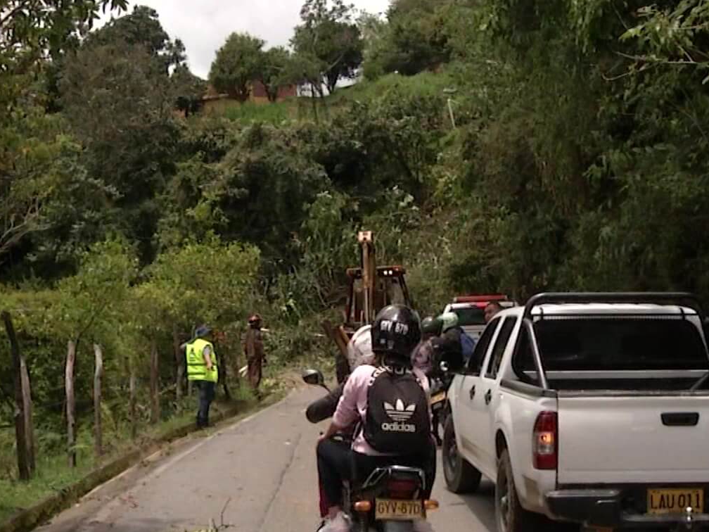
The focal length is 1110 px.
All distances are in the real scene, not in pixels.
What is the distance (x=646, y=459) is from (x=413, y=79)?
53.5 m

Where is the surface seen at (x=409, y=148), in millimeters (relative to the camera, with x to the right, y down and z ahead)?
(2011, -4299, 40989)

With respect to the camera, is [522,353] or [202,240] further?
[202,240]

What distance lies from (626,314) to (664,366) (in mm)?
664

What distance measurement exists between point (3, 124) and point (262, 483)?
5173 mm

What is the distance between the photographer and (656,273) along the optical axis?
15483 mm

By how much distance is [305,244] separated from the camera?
1486 inches

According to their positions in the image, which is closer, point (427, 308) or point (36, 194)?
point (36, 194)

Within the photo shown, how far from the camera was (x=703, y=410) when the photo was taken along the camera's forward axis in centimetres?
715

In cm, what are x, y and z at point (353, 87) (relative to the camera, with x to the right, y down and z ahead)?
(-7, -1000, 6299)

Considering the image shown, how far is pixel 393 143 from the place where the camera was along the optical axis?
40.7 metres

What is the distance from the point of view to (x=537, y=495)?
7.27 m

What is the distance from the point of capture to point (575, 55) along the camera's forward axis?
1323cm

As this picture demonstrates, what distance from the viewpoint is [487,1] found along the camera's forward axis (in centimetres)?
1471

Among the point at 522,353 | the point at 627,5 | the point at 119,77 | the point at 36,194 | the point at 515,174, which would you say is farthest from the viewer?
the point at 119,77

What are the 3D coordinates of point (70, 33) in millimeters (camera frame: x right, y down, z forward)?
(-2121, -1735, 8346)

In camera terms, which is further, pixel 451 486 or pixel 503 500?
pixel 451 486

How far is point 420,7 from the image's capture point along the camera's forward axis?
7315cm

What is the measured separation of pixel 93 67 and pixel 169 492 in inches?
1316

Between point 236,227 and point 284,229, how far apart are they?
1681mm

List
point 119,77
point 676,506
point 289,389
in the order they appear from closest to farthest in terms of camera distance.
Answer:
point 676,506, point 289,389, point 119,77

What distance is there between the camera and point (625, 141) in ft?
48.3

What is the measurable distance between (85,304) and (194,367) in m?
2.97
